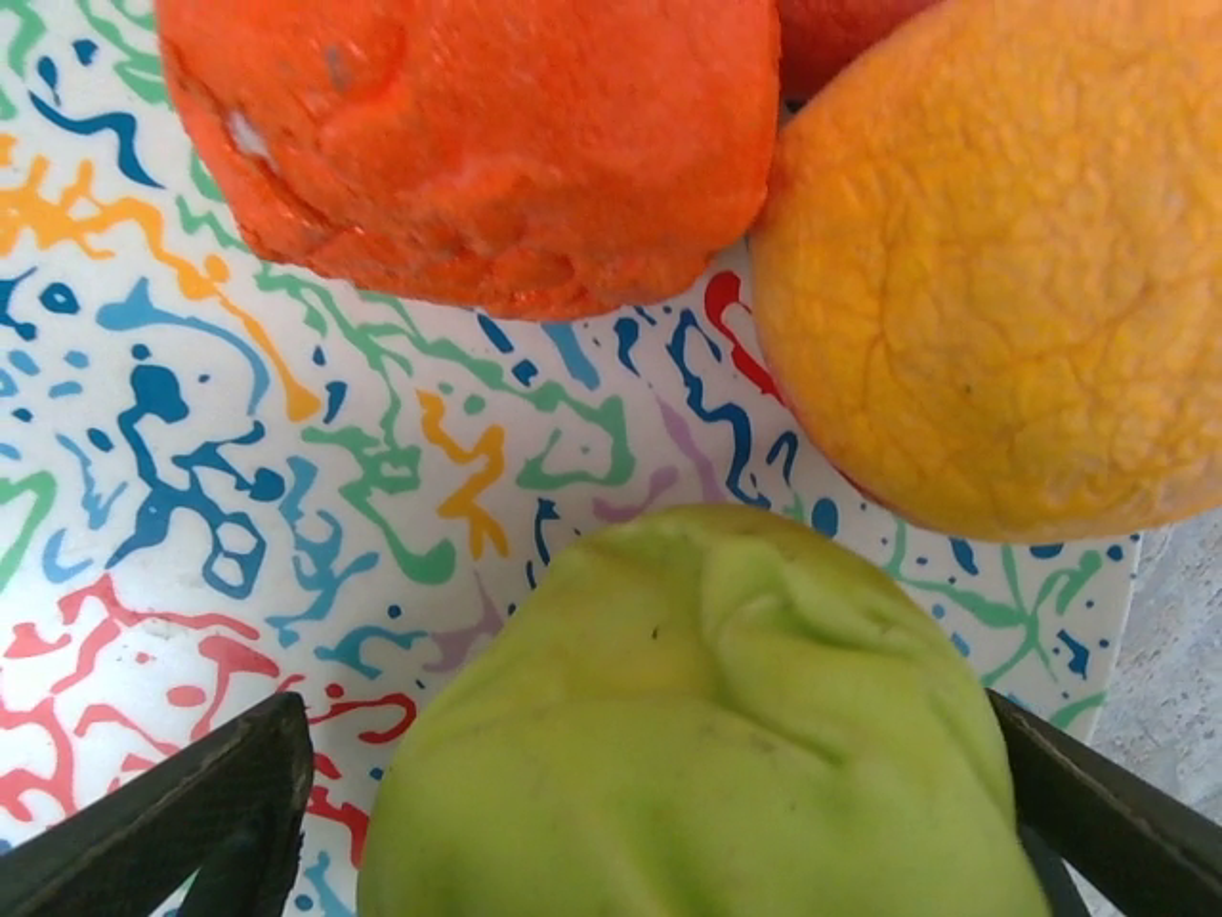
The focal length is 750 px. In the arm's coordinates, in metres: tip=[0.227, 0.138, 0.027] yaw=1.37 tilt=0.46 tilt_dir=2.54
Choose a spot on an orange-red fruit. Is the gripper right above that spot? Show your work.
Orange-red fruit: pixel (478, 134)
Spot straight below the gripper: (634, 732)
Error right in the picture: about -0.018 m
Error up in the picture: about 0.058 m
Picture right, in the arm's axes = (cos(yaw), sin(yaw)) = (cos(1.37), sin(1.37)) = (0.199, 0.980)
Picture up, in the arm's axes = (-sin(yaw), cos(yaw)) = (-0.980, 0.199)
Move = error right * picture right + error up * picture up = -0.018 * (0.199, 0.980) + 0.058 * (-0.980, 0.199) = (-0.060, -0.006) m
New position = tip + move = (0.227, 0.138) + (-0.060, -0.006) = (0.167, 0.132) m
Length of the move = sqrt((-0.060)^2 + (-0.006)^2) = 0.060 m
Lined up (within 0.02 m)? 0.060 >= 0.02, so no
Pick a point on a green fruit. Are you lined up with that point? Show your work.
Green fruit: pixel (707, 746)
Spot straight below the gripper: (634, 732)
Error right in the picture: about 0.001 m
Error up in the picture: about 0.011 m
Picture right, in the arm's axes = (cos(yaw), sin(yaw)) = (cos(1.37), sin(1.37)) = (0.199, 0.980)
Picture up, in the arm's axes = (-sin(yaw), cos(yaw)) = (-0.980, 0.199)
Move = error right * picture right + error up * picture up = 0.001 * (0.199, 0.980) + 0.011 * (-0.980, 0.199) = (-0.011, 0.003) m
New position = tip + move = (0.227, 0.138) + (-0.011, 0.003) = (0.216, 0.141) m
Length of the move = sqrt((-0.011)^2 + 0.003^2) = 0.011 m
Lined up (within 0.02 m)? 0.011 < 0.02, so yes
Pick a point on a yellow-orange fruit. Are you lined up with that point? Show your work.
Yellow-orange fruit: pixel (993, 268)
Spot straight below the gripper: (634, 732)
Error right in the picture: about 0.022 m
Error up in the picture: about 0.050 m
Picture right, in the arm's axes = (cos(yaw), sin(yaw)) = (cos(1.37), sin(1.37)) = (0.199, 0.980)
Picture up, in the arm's axes = (-sin(yaw), cos(yaw)) = (-0.980, 0.199)
Move = error right * picture right + error up * picture up = 0.022 * (0.199, 0.980) + 0.050 * (-0.980, 0.199) = (-0.045, 0.032) m
New position = tip + move = (0.227, 0.138) + (-0.045, 0.032) = (0.182, 0.170) m
Length of the move = sqrt((-0.045)^2 + 0.032^2) = 0.055 m
Lined up (within 0.02 m)? 0.055 >= 0.02, so no
